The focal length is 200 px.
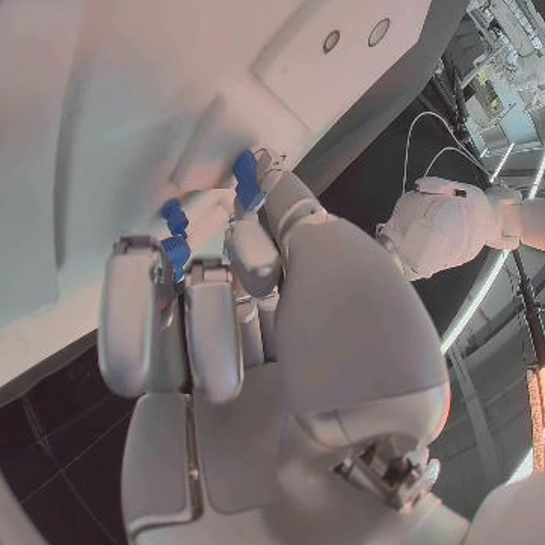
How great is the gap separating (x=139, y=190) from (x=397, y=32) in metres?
0.208

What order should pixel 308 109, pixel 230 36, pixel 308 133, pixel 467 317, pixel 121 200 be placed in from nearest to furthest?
1. pixel 230 36
2. pixel 121 200
3. pixel 308 109
4. pixel 308 133
5. pixel 467 317

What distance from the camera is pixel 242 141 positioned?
11.4cm

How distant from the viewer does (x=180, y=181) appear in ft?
0.343

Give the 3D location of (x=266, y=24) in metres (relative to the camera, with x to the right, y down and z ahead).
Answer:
(-0.006, -0.082, 0.060)

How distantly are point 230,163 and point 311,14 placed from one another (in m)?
0.085

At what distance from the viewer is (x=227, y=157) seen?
116 mm

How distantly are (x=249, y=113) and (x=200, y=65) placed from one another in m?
0.044

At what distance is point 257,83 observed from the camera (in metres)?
0.088

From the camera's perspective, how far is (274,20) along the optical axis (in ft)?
0.194

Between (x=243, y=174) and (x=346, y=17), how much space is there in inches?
3.72

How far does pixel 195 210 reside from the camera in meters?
0.157

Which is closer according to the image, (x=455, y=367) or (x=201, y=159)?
(x=201, y=159)

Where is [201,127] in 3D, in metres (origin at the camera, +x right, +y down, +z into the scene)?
(-0.037, -0.057, 0.089)

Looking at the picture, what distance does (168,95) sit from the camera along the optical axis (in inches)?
2.47

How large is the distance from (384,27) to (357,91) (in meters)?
0.073

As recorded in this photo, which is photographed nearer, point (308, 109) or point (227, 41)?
point (227, 41)

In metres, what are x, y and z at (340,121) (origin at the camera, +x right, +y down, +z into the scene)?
(0.079, -0.144, 0.206)

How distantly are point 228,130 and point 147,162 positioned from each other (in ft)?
0.148

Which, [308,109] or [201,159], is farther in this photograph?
[308,109]

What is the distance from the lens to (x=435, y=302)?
38.80 inches

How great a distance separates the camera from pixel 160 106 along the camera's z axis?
0.211 feet

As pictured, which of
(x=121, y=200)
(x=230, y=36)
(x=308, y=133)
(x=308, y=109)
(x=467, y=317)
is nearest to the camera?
(x=230, y=36)
